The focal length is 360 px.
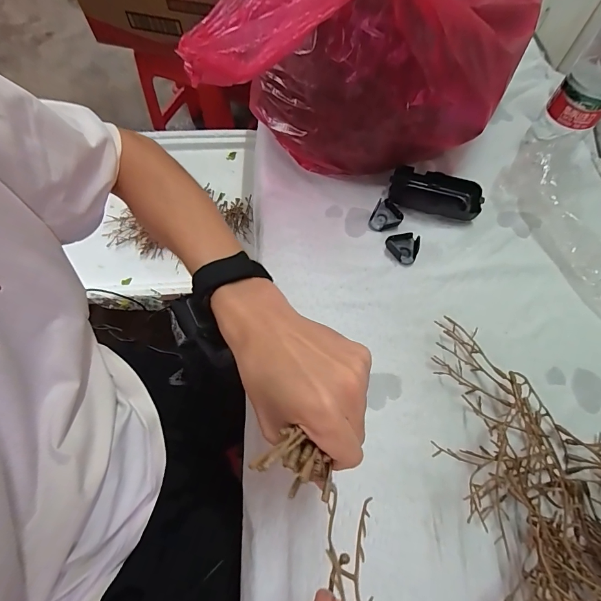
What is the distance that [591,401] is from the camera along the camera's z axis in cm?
36.6

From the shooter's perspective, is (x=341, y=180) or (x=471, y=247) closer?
(x=471, y=247)

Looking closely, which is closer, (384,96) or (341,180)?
(384,96)

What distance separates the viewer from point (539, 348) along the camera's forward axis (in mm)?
389

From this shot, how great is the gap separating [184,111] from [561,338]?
1.74 meters

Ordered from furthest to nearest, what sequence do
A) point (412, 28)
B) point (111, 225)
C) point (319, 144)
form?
1. point (111, 225)
2. point (319, 144)
3. point (412, 28)

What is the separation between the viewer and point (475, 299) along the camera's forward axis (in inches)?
16.09

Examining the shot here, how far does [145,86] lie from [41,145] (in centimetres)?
110.6

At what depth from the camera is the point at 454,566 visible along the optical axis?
306mm

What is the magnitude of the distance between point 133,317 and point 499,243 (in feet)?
2.41

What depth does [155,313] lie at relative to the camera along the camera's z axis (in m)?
0.82

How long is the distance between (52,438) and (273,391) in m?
0.25

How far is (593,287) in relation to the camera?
40.2 cm

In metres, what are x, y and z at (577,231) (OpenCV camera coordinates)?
(0.308, -0.077, 0.402)

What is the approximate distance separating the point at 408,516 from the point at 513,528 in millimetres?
93

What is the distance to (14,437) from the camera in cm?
30.4

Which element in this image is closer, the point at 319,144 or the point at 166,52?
the point at 319,144

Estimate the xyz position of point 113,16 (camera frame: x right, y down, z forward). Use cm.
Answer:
(-51.9, -78.6, 100.0)

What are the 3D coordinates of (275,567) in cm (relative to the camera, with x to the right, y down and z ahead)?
(-2.1, 22.4, 30.4)

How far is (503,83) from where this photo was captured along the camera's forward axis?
1.241ft

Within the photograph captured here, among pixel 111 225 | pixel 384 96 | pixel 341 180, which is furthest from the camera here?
pixel 111 225

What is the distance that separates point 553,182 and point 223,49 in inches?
15.54

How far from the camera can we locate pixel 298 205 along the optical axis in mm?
456
